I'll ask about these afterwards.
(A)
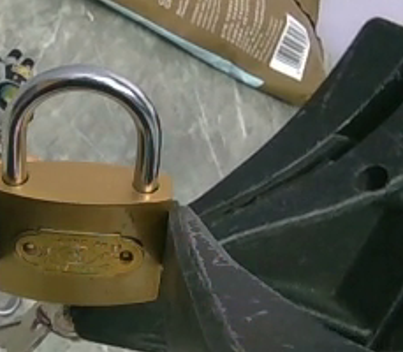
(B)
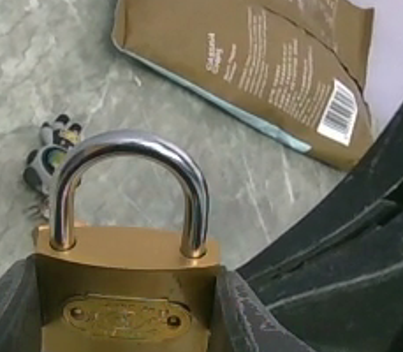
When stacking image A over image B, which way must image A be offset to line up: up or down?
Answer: Down
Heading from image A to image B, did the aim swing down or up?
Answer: Up
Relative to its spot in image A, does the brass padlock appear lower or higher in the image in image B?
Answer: Lower
